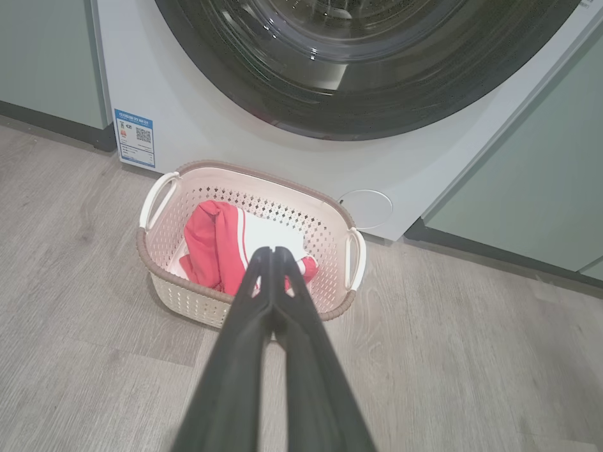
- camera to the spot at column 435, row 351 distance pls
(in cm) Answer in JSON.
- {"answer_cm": 60.5}
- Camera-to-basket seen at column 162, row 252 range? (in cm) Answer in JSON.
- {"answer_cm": 46.9}
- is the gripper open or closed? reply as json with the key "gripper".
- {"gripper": "closed"}
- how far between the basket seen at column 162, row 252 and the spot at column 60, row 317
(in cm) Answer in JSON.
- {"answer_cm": 18.2}
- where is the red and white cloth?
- it's in the basket on the floor.
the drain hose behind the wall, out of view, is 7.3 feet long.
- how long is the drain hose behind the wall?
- the drain hose is 7.3 feet long.
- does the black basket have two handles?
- the basket is actually light pink, not black, and it does have two white handles.
